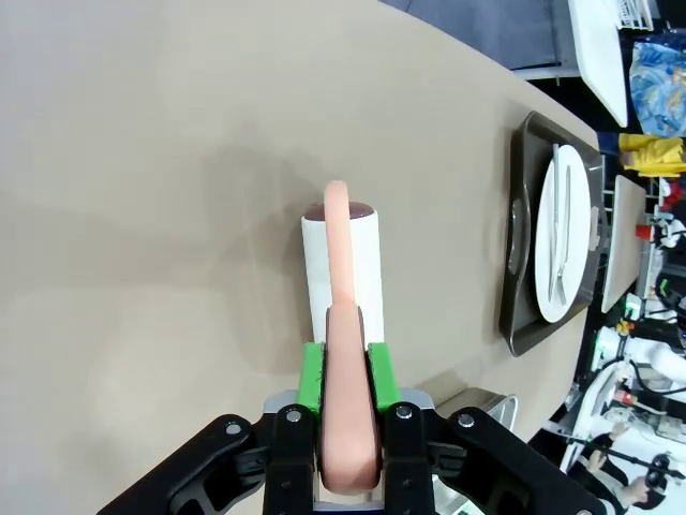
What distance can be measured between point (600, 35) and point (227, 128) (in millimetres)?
1085

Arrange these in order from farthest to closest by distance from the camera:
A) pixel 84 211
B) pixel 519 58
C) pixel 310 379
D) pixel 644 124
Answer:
pixel 519 58 > pixel 644 124 > pixel 84 211 > pixel 310 379

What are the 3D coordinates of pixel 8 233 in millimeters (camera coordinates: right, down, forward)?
(-153, -14, 131)

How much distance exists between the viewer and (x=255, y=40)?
194 millimetres

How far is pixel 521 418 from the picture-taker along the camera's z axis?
561 millimetres

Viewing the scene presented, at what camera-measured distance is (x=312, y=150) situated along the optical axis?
0.23 m

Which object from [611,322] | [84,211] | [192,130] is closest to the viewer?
[84,211]

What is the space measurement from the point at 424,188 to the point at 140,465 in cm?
28.4

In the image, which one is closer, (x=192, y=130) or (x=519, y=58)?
(x=192, y=130)

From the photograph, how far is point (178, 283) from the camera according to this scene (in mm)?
192

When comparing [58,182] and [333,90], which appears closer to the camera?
[58,182]

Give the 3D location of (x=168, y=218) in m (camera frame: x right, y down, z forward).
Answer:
(-0.088, -0.023, 0.184)

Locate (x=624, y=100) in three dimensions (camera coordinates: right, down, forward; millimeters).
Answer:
(920, -532, 951)

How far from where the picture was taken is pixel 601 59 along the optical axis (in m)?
0.76

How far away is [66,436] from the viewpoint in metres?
0.16

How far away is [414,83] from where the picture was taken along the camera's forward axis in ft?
0.92

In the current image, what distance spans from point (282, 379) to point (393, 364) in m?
0.11

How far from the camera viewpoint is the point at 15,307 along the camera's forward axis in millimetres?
137

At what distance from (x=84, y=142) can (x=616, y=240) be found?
1.84m

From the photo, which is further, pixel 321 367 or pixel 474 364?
pixel 474 364

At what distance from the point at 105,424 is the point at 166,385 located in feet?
0.14

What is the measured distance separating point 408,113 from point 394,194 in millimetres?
65

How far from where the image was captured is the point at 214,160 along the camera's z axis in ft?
0.64
